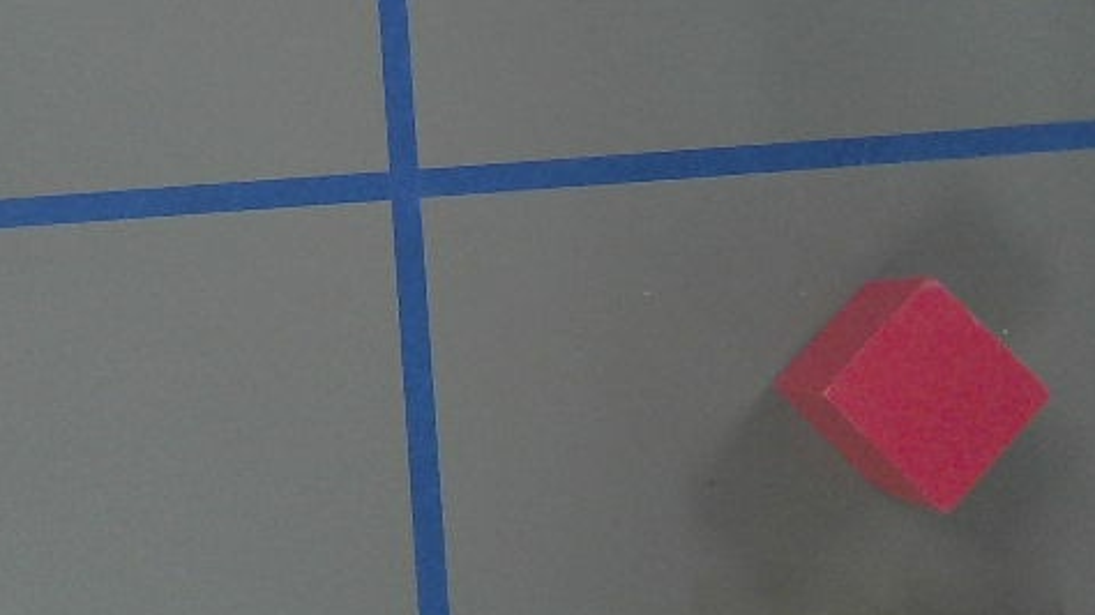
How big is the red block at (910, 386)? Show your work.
Real size ≈ 6.4 cm
Edges: (836, 315), (991, 463)
Size in pixels = sqrt((991 - 836)^2 + (463 - 315)^2) = 214 px
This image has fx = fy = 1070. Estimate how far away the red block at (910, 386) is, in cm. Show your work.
Depth = focal length * real size / size in pixels = 1070 * 6.4 / 214 = 32.0 cm
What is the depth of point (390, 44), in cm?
37.6
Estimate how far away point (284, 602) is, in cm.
35.5
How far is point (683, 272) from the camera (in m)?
0.369
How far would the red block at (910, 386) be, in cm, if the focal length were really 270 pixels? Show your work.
Depth = focal length * real size / size in pixels = 270 * 6.4 / 214 = 8.1 cm
